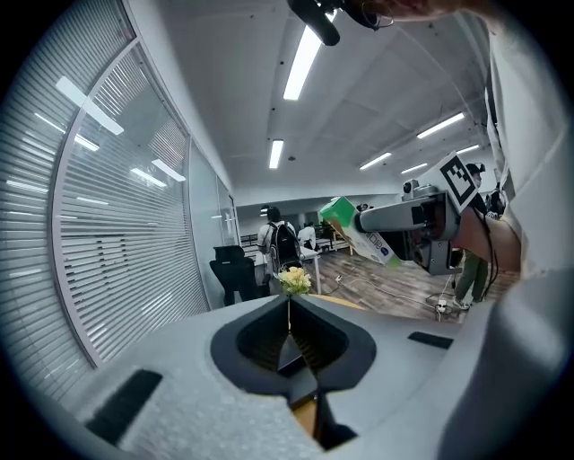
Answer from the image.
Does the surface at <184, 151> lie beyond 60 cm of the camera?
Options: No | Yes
Yes
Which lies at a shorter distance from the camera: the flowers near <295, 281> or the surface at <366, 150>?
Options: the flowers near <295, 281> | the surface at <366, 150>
the flowers near <295, 281>
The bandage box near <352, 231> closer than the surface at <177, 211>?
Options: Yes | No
Yes
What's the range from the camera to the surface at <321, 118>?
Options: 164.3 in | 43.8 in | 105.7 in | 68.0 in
105.7 in
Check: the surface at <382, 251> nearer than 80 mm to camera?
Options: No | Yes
No
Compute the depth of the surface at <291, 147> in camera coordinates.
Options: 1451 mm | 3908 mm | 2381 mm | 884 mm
3908 mm
